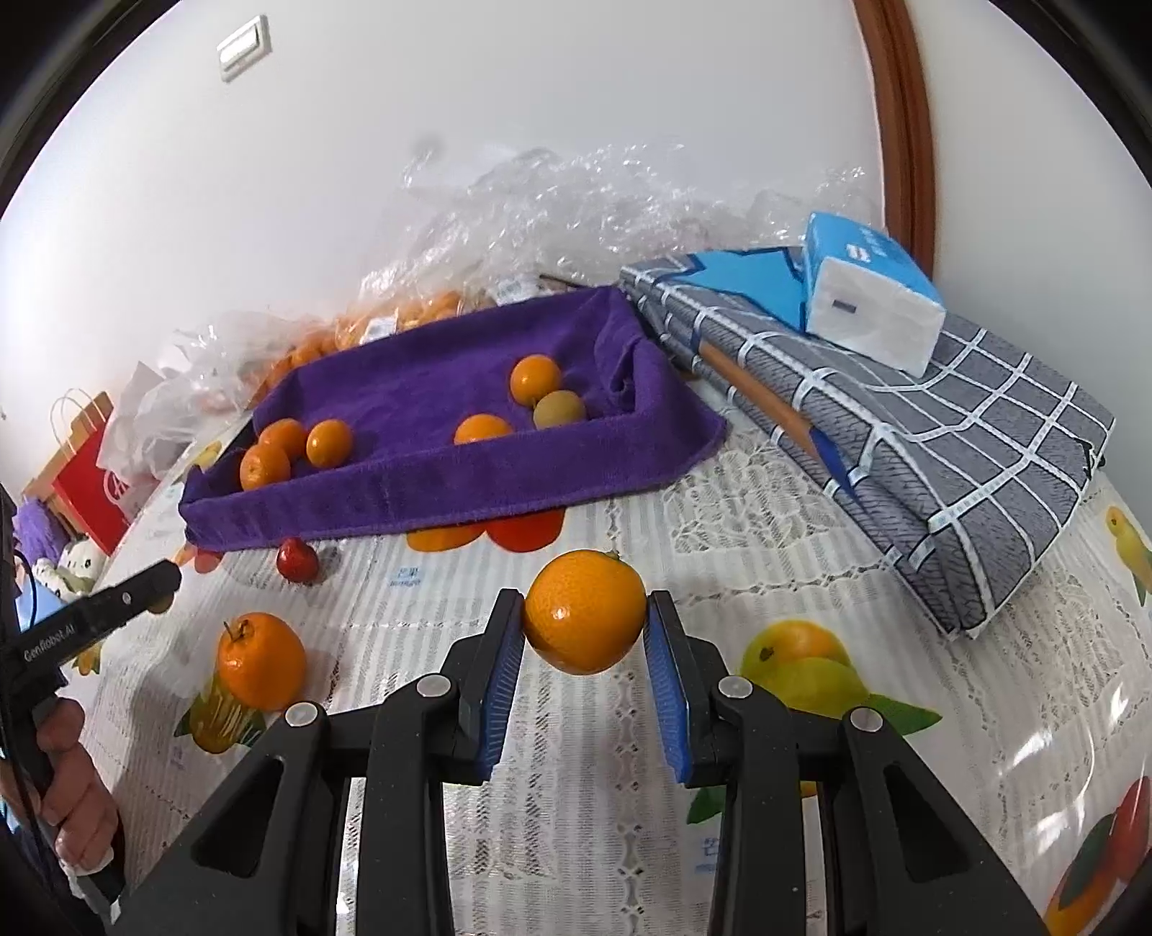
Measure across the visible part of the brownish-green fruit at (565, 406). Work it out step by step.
True size ≈ 2.6 cm
Endpoints: (533, 412), (583, 404)
Size in the image = √((583 − 533)² + (412 − 404)²) = 51 px
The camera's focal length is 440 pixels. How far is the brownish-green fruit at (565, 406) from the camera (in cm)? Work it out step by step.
Depth = focal length × true size ÷ size in the image = 440 × 2.6 ÷ 51 = 22.4 cm
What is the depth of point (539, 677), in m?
0.15
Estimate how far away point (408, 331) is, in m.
0.36
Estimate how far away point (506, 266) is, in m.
0.41
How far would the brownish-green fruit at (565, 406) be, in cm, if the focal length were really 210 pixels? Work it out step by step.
Depth = focal length × true size ÷ size in the image = 210 × 2.6 ÷ 51 = 10.7 cm
